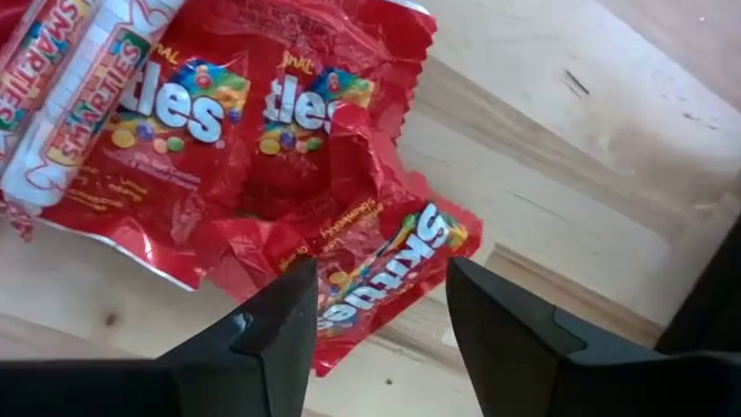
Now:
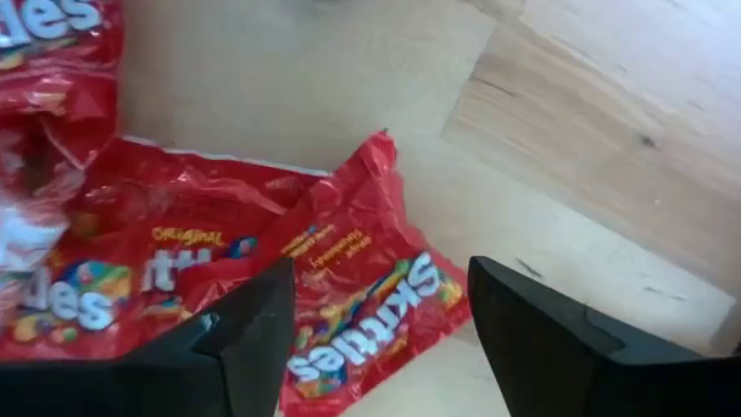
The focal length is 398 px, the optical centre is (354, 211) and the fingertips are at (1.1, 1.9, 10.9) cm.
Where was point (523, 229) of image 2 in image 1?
[571, 34]
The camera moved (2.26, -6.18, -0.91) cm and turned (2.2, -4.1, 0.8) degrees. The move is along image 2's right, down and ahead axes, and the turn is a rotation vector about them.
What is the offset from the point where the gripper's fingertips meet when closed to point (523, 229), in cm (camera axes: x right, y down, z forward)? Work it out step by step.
Same point in image 1: (571, 34)
Lens distortion: small
Without the rotation = (571, 34) rotated by (-2.2, 4.1, -0.8) degrees = (603, 42)
Parallax in y = 42 − 229 = -187 px
Pixels from centre = 42 − 211 = -169 px
Depth = (focal length × move down − pixels from centre × move ahead) ÷ parallax = (398 × (-6.18) − (-169) × (-0.91)) ÷ (-187) = (-2459.64 − 153.79) ÷ (-187) = -2613.43 ÷ (-187) = 14.0 cm
Right of the camera = (x − centre x) × depth ÷ focal length = (523 − 354) × 14.0 ÷ 398 = 5.9 cm
Down from the camera = (y − centre y) × depth ÷ focal length = (229 − 211) × 14.0 ÷ 398 = 0.6 cm
From the fingertips = (right, down, depth) − fingertips = (5.9, 0.6, 14.0) − (1.1, 1.9, 10.9) = (4.8, -1.3, 3.1) cm
If I closed now, would that point be between the fingertips? no
